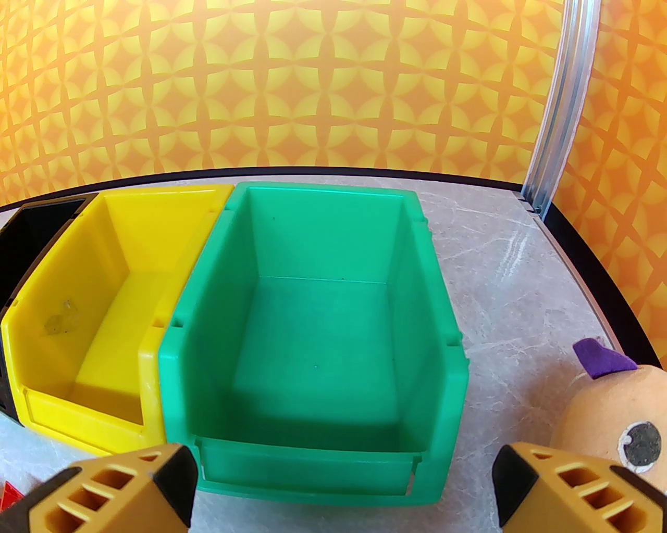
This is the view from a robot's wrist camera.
Input: Does the yellow bin @ (78, 322) or the spot at (499, 286) sit farther from the camera?
A) the spot at (499, 286)
B) the yellow bin @ (78, 322)
Output: A) the spot at (499, 286)
Input: Is the spot at (373, 354) or is the spot at (583, 64) the farther one from the camera?
A) the spot at (373, 354)
B) the spot at (583, 64)
Output: B) the spot at (583, 64)
Input: Range to the spot at (461, 321)?
A) 0.247 m
B) 0.436 m
Output: A) 0.247 m
Input: From where this photo was taken, how far away is the spot at (312, 156)?
A) 0.423 m
B) 0.798 m
Output: A) 0.423 m
Input: distance camera the spot at (261, 468)
A) 0.238 m
B) 0.129 m
Output: B) 0.129 m
Input: What's the range from the camera to the spot at (423, 70)?
A) 0.345 m
B) 0.131 m
C) 0.213 m
Output: A) 0.345 m
